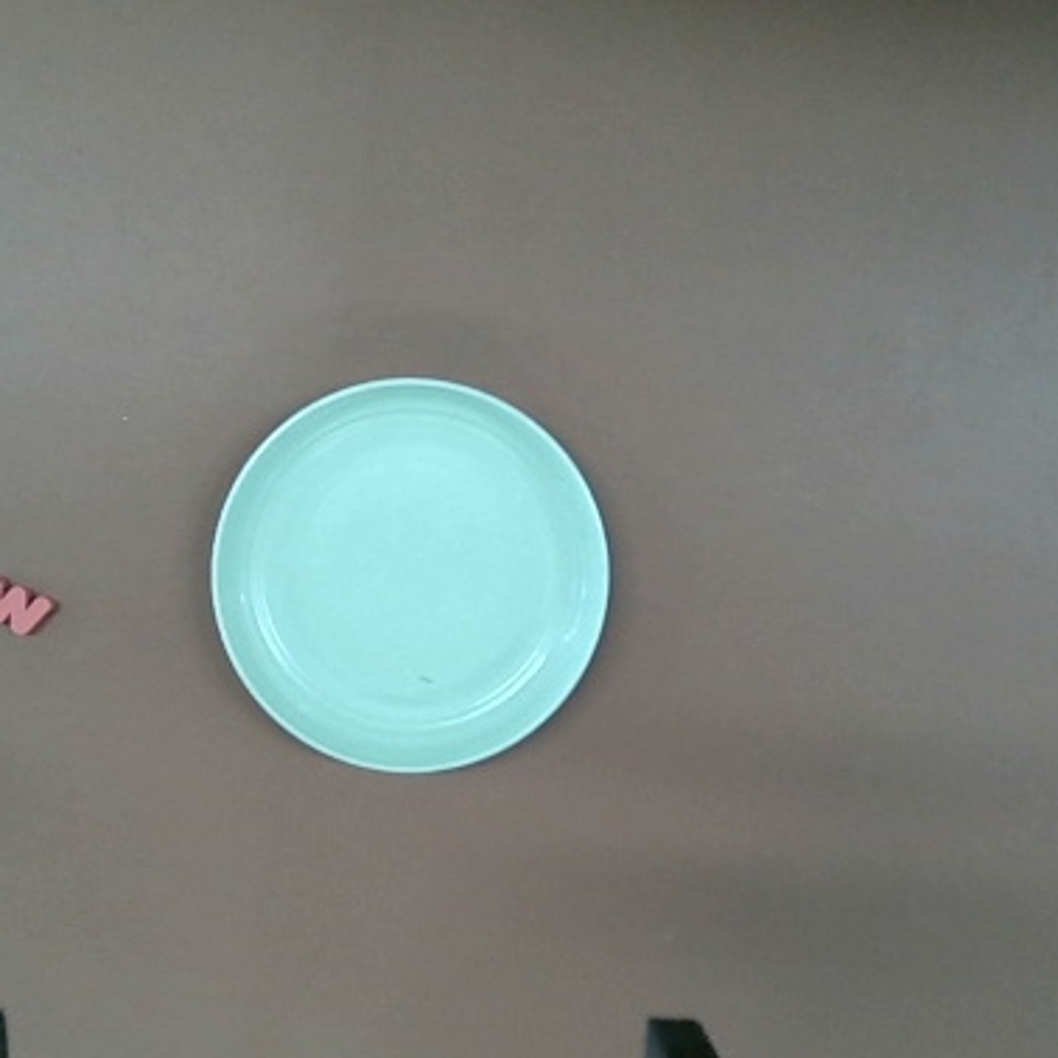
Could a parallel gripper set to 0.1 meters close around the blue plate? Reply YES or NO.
NO
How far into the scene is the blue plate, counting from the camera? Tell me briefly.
Depth: 0.560 meters.
